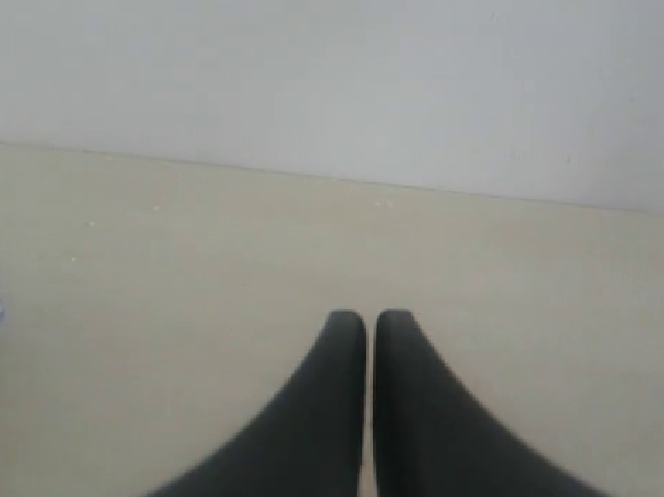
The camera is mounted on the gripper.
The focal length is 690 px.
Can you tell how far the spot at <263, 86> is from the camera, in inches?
roughly 26.7 inches
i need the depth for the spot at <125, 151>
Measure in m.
roughly 0.759 meters
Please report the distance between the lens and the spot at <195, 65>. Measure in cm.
roughly 68.4 centimeters
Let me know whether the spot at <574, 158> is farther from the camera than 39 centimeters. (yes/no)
yes
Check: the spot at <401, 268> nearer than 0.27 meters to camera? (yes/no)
no
